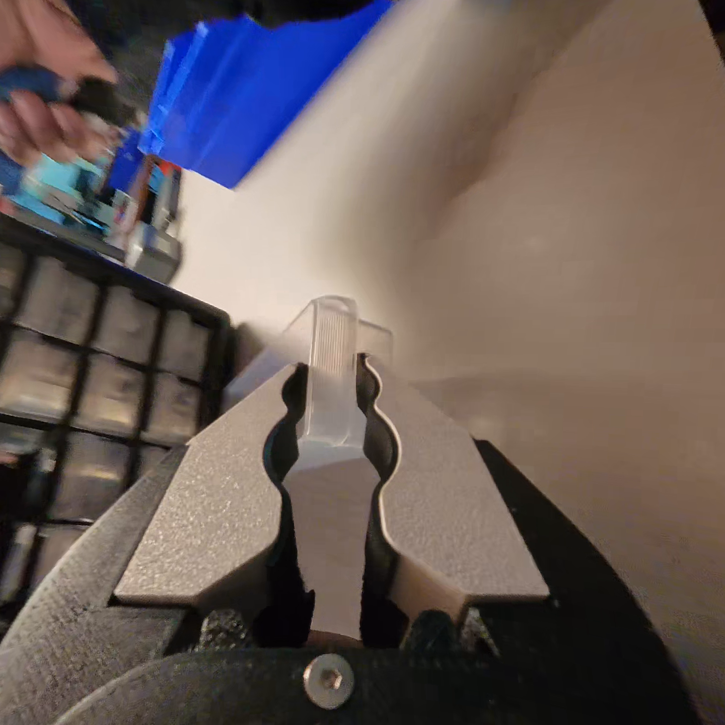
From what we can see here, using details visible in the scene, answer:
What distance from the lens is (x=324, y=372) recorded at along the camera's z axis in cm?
13.5

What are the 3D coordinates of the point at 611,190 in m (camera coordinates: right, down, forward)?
(0.091, -0.062, 0.169)

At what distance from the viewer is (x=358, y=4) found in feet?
0.902

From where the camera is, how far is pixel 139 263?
1.834ft

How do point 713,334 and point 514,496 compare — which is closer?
point 514,496

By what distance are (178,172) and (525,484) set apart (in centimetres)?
85.4

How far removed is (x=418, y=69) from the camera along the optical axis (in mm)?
295

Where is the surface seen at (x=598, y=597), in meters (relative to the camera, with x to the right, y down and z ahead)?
(0.037, 0.037, 0.063)

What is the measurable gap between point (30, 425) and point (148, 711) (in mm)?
272

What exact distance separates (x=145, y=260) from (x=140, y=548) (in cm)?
58.6

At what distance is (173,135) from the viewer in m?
0.433

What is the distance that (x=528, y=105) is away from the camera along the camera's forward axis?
0.214 meters

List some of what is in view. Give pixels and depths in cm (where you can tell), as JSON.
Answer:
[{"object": "pale desk", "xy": [578, 290], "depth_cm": 16.3}, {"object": "transparent drawer", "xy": [335, 343]}, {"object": "black cabinet", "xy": [18, 369], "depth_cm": 24.3}]

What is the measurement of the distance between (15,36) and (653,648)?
14.65 inches

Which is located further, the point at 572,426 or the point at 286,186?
the point at 286,186

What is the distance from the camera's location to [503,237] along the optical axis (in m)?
0.196

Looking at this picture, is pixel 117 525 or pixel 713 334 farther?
pixel 713 334

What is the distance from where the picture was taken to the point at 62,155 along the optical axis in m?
0.287
